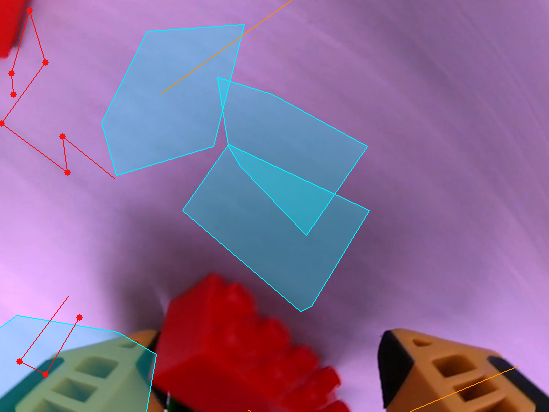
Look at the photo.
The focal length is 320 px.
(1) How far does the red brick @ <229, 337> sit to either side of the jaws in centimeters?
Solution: That's 1.3 centimetres left.
